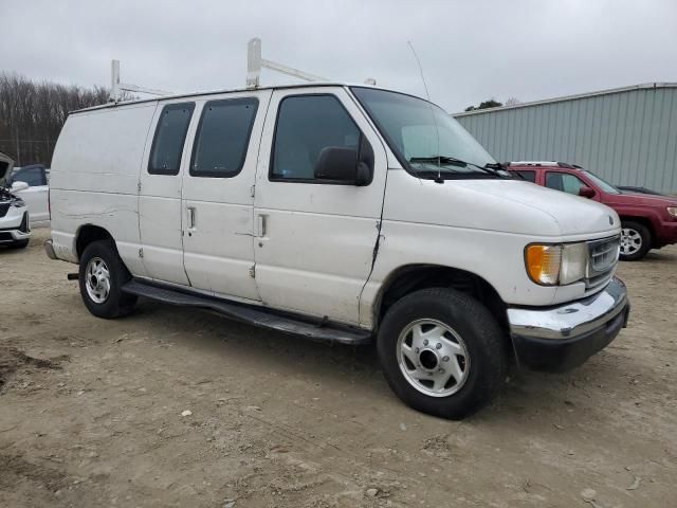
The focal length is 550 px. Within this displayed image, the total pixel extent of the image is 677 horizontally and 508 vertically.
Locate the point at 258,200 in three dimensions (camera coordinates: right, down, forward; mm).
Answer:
(-604, -404, 4125)

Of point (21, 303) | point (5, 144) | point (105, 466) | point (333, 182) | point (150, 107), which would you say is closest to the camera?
point (105, 466)

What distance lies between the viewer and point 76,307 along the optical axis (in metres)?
6.29

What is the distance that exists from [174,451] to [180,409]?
22.2 inches

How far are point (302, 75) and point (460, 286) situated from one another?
2487 mm

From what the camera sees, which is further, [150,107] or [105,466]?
[150,107]

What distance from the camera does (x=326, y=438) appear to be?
323 cm

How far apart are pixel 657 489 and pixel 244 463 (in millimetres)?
2122

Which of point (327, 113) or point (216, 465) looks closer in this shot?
point (216, 465)

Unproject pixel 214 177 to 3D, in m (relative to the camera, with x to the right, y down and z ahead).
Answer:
(-1.01, -0.62, 4.43)

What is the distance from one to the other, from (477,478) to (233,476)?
1.26 m

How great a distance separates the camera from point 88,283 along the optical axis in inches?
230

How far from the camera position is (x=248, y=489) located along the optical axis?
8.89ft

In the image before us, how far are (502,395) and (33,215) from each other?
38.7ft

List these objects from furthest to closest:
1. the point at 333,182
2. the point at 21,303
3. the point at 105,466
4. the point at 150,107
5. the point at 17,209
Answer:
the point at 17,209
the point at 21,303
the point at 150,107
the point at 333,182
the point at 105,466

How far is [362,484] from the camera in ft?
9.05

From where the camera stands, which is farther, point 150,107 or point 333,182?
point 150,107

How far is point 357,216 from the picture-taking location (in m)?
3.64

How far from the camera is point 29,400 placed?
3721 millimetres

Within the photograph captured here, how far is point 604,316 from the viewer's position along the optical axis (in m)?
3.35

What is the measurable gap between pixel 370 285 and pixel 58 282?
5.88m

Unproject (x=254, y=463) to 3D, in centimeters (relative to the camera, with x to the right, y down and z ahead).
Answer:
(-45, 113, 295)

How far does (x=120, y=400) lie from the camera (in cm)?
374
